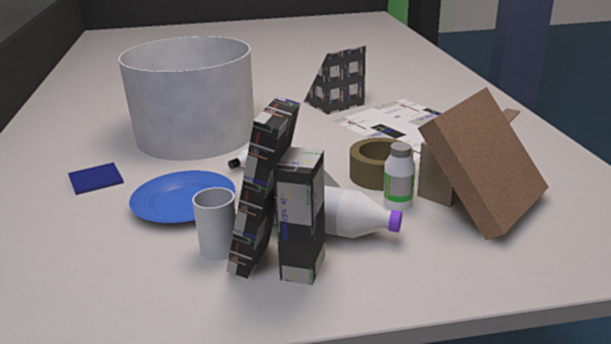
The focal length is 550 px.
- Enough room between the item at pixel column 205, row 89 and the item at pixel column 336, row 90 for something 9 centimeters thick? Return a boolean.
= True
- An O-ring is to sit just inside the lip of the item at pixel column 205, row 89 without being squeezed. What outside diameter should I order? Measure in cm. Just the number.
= 24
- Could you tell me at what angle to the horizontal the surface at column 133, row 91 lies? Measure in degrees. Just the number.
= 89
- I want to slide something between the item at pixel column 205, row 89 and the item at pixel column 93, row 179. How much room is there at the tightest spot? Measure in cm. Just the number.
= 6
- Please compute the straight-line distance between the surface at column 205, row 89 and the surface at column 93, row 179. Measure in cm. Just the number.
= 25
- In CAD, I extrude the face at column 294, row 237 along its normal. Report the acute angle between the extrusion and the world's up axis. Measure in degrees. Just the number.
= 90
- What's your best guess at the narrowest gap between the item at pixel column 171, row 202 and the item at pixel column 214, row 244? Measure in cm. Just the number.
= 4
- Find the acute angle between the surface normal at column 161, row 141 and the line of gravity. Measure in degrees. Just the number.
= 88
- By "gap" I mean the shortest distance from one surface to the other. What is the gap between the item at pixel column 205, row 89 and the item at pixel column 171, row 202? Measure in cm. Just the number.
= 7
